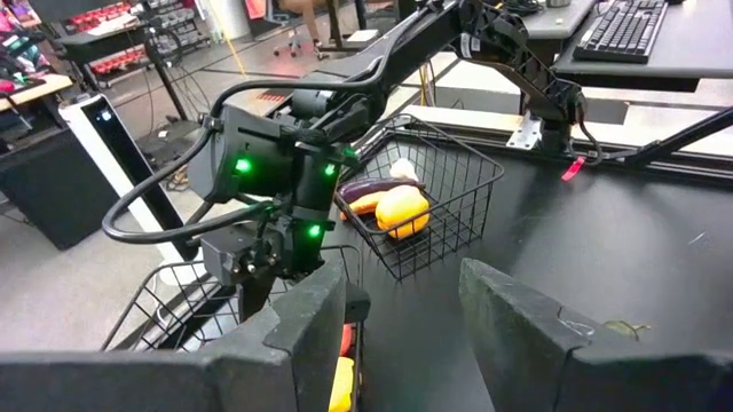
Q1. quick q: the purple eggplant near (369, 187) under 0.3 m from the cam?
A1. No.

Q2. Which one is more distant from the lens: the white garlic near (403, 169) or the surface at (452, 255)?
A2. The white garlic near (403, 169).

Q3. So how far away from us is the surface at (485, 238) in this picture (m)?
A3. 0.593 m.

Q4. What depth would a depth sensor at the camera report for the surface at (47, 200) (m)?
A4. 2.235 m.

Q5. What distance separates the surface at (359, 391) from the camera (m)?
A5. 0.412 m.

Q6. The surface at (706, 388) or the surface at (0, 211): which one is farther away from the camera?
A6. The surface at (0, 211).

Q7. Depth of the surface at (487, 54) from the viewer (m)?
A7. 0.458 m.

